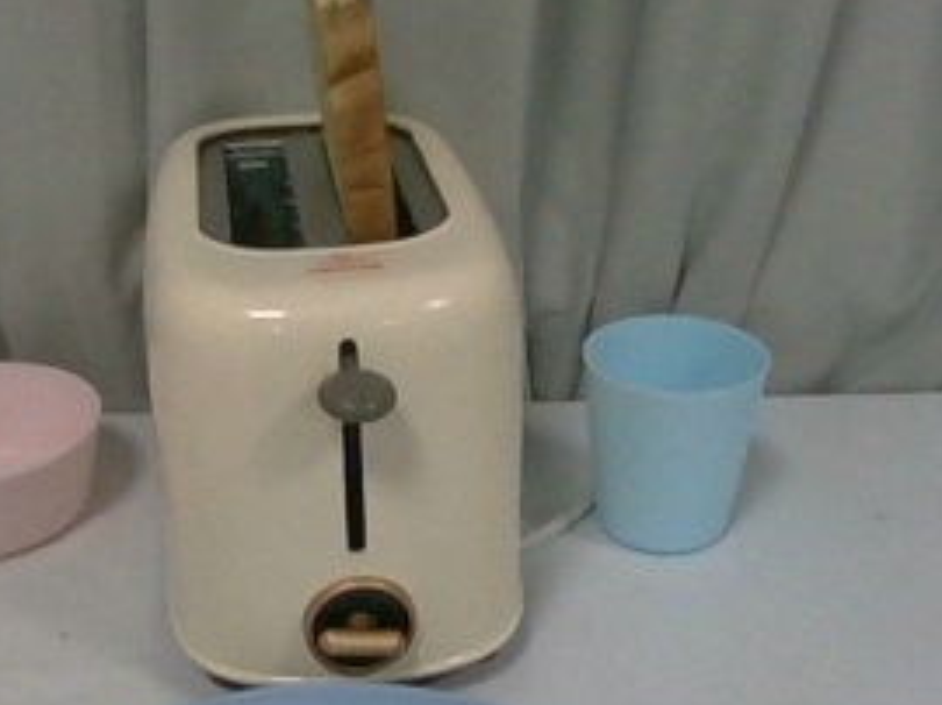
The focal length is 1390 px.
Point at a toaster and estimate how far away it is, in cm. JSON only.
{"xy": [336, 385], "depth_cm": 43.7}
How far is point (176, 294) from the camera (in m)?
0.461
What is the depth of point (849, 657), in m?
0.542
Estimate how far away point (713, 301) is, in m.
0.684
